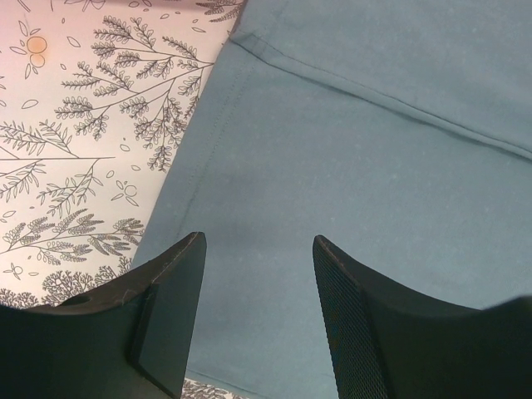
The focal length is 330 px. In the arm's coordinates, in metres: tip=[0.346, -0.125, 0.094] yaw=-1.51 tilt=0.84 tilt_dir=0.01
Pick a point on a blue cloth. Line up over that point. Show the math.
Blue cloth: pixel (346, 120)
Spot straight below the gripper: (251, 224)
Offset right in the image ≈ 0.065 m
Offset up in the image ≈ 0.072 m
Image right, in the arm's axes = (cos(yaw), sin(yaw)) = (cos(-1.51), sin(-1.51)) = (0.061, -0.998)
Image up, in the arm's axes = (-sin(yaw), cos(yaw)) = (0.998, 0.061)
Move = offset right × image right + offset up × image up = 0.065 × (0.061, -0.998) + 0.072 × (0.998, 0.061) = (0.076, -0.060) m
Goal = tip + move = (0.346, -0.125) + (0.076, -0.060) = (0.422, -0.185) m
Length of the move = √(0.076² + (-0.060)²) = 0.097 m
Lined up before moving (within 0.02 m)? 0.097 ≥ 0.02, so no
